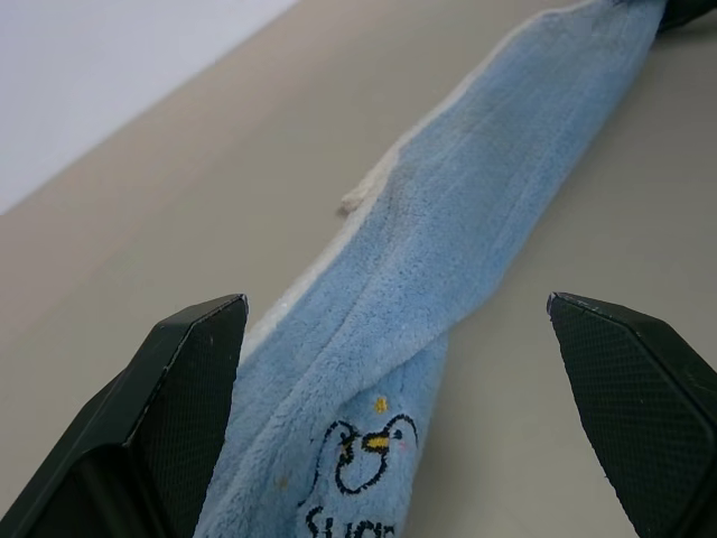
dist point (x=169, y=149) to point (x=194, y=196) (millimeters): 101
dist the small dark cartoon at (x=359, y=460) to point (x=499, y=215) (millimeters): 121
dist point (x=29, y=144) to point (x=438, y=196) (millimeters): 405
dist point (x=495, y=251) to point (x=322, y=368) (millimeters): 91
